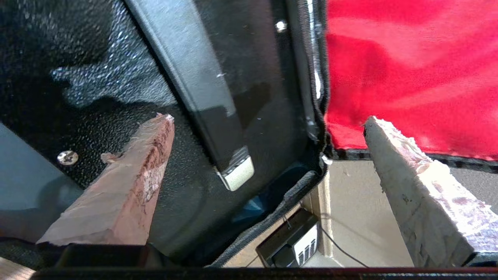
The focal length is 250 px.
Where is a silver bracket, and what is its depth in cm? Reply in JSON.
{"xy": [233, 173], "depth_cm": 22.2}
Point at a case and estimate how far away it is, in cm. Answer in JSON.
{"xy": [97, 78], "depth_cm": 13.3}
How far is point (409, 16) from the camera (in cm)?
16.4
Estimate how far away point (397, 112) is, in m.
0.21
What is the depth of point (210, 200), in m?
0.22
